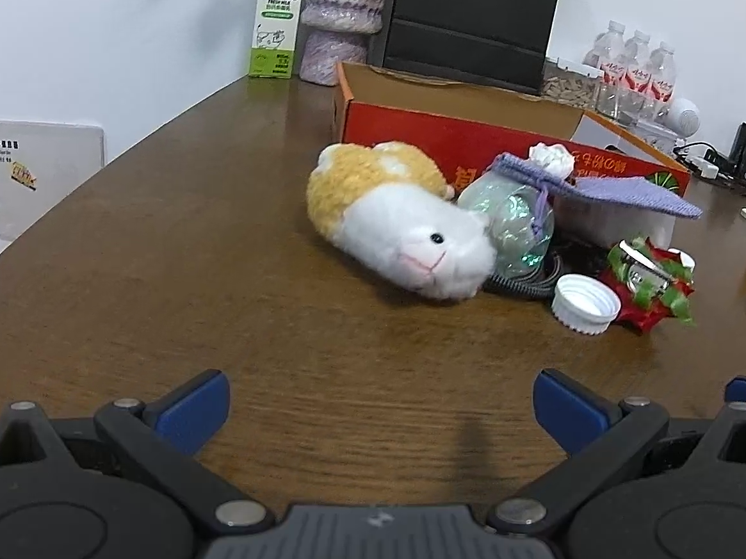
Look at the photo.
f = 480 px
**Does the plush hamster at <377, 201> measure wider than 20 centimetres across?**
no

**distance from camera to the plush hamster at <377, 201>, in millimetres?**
248 millimetres

